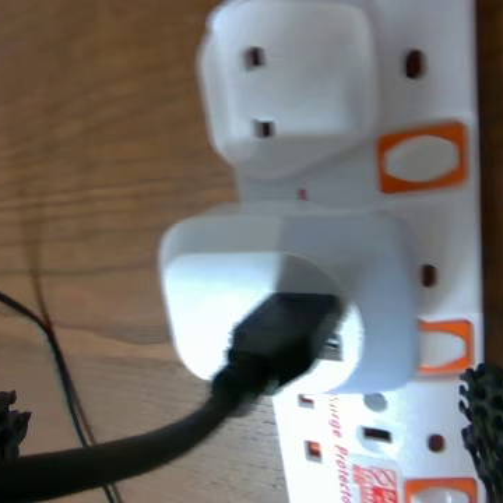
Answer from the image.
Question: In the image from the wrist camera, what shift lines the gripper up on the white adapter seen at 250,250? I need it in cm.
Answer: Right: 0.6 cm / up: 2.7 cm.

